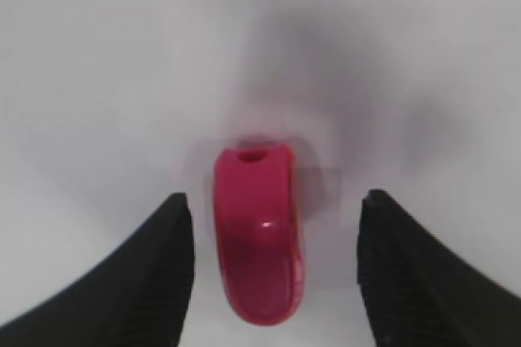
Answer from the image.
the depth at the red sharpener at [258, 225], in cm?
10.5 cm
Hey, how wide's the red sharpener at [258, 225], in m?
0.020 m
